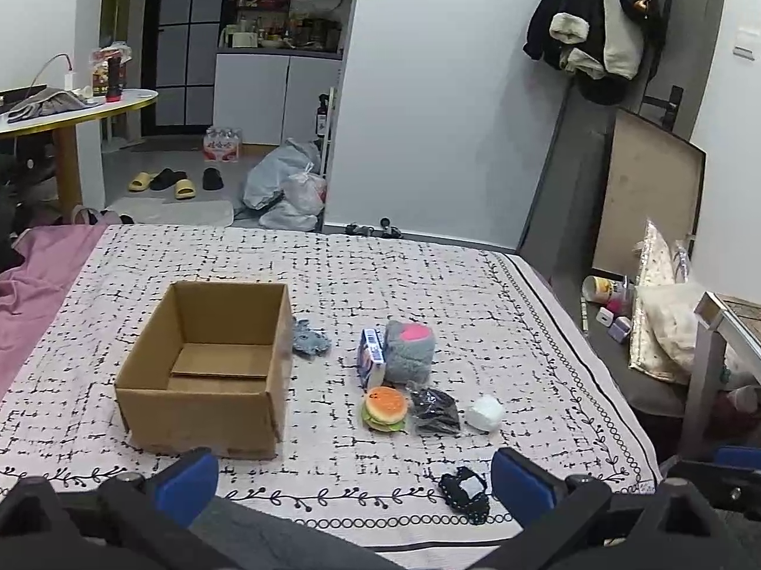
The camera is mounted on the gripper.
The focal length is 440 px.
What should the robot do to move the blue-and-white carton at <371, 356> to where the open cardboard box at <204, 366> is? Give the distances along the camera's left/right, up/down and forward/back.
=> 0.210 m to the left, then 0.013 m down, then 0.007 m forward.
What horizontal direction, left or right, takes the burger toy to the open cardboard box at <204, 366> in this picture?
=> Left.
I need to know whether the burger toy is narrow enough for fingers that open to 0.08 m. Is it? True or false?
=> True.
